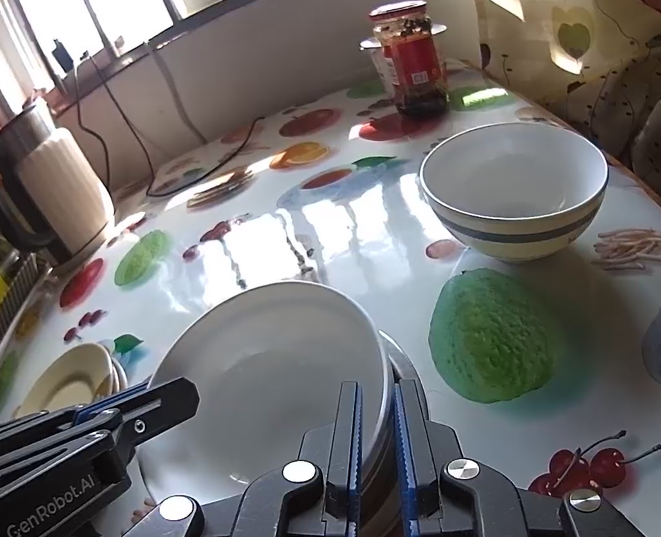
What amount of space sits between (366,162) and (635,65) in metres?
0.406

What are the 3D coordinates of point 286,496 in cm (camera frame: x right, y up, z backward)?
(-1.0, -4.4, -6.8)

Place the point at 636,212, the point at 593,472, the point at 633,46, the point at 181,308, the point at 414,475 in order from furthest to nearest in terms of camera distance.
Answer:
1. the point at 633,46
2. the point at 181,308
3. the point at 636,212
4. the point at 593,472
5. the point at 414,475

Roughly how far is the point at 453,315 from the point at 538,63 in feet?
1.480

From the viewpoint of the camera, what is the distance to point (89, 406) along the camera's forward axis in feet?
0.458

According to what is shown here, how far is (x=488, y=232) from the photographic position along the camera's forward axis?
0.599 ft

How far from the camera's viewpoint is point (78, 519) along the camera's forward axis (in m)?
0.065

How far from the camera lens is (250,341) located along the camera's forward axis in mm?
162

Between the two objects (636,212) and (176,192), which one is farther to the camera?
(176,192)

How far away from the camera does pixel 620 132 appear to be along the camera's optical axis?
1.314 ft

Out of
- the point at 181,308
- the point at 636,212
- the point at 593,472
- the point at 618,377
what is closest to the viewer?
the point at 593,472

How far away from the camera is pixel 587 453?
134 millimetres

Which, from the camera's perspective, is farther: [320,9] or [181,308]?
[320,9]

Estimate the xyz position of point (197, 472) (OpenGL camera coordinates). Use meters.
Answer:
(-0.055, -0.080, -0.137)

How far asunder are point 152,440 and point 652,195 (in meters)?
0.349

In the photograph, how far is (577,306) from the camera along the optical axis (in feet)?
0.617

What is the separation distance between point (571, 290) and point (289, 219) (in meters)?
0.244

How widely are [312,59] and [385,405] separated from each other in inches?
24.99

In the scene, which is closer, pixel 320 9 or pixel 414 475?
pixel 414 475

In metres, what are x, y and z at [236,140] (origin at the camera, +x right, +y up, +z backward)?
(-0.152, 0.203, -0.597)

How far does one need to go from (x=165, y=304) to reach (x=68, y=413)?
200mm

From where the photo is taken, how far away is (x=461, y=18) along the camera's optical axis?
0.551m

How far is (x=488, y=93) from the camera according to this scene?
0.426 m
